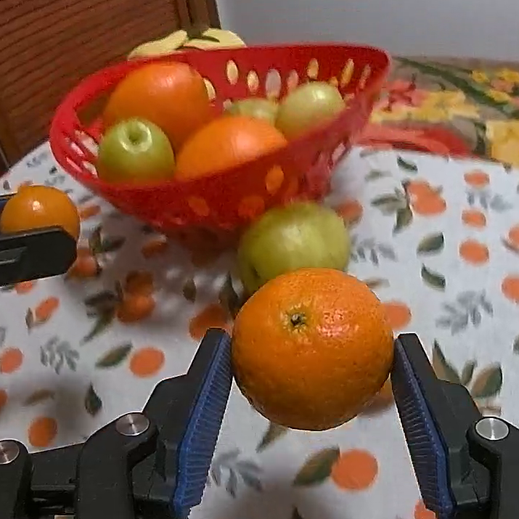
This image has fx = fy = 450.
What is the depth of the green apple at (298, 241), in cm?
24.5
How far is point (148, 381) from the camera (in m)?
0.228
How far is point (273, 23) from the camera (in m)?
2.188
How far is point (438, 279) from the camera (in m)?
0.266
